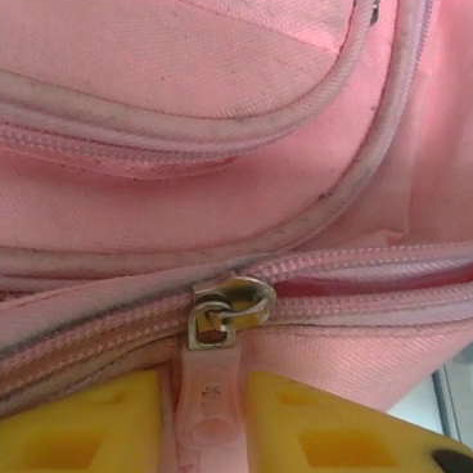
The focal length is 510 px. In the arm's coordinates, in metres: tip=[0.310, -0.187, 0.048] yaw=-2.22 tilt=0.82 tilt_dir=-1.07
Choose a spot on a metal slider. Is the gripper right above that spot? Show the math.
Metal slider: pixel (230, 307)
Going straight down, the gripper lands at: (200, 395)
Offset right in the picture ≈ -0.002 m
Offset up in the picture ≈ 0.015 m
Picture right, in the arm's axes = (cos(yaw), sin(yaw)) = (cos(-2.22), sin(-2.22)) = (-0.605, -0.797)
Picture up, in the arm's axes = (-sin(yaw), cos(yaw)) = (0.797, -0.605)
Move = offset right × picture right + offset up × picture up = -0.002 × (-0.605, -0.797) + 0.015 × (0.797, -0.605) = (0.013, -0.007) m
New position = tip + move = (0.310, -0.187) + (0.013, -0.007) = (0.323, -0.194) m
Length of the move = √(0.013² + (-0.007)²) = 0.015 m
Lined up (within 0.02 m)? 0.015 < 0.02, so yes
